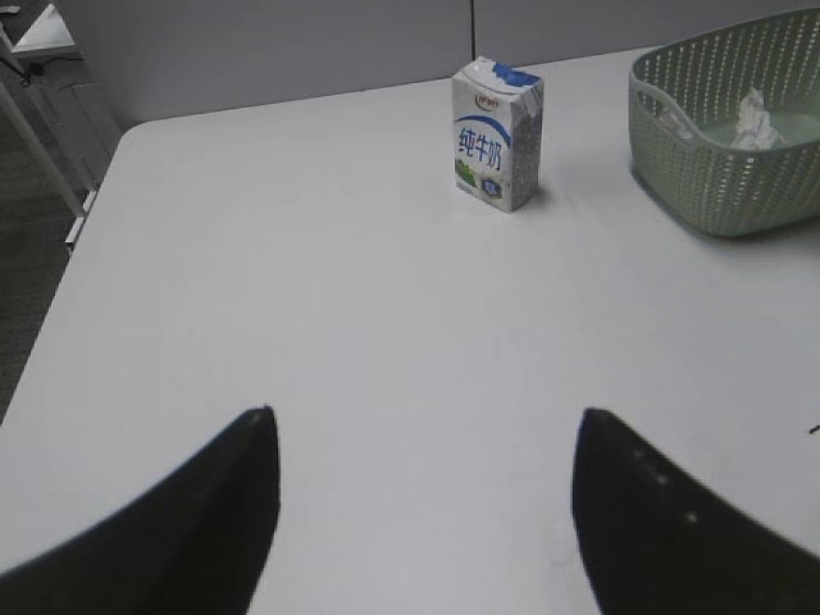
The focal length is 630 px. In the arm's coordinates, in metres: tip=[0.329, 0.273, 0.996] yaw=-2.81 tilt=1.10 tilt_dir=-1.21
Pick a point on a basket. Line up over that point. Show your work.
Basket: pixel (727, 191)
Going straight down, the gripper lands: below the image
Offset right in the image ≈ 0.192 m
Offset up in the image ≈ 0.270 m
Image right, in the arm's axes = (cos(yaw), sin(yaw)) = (cos(-2.81), sin(-2.81)) = (-0.946, -0.326)
Image up, in the arm's axes = (-sin(yaw), cos(yaw)) = (0.326, -0.946)
Move = offset right × image right + offset up × image up = 0.192 × (-0.946, -0.326) + 0.270 × (0.326, -0.946) = (-0.094, -0.318) m
New position = tip + move = (0.329, 0.273) + (-0.094, -0.318) = (0.235, -0.045) m
Distance to move = √((-0.094)² + (-0.318)²) = 0.332 m
Lined up already (within 0.02 m)? 0.332 ≥ 0.02, so no
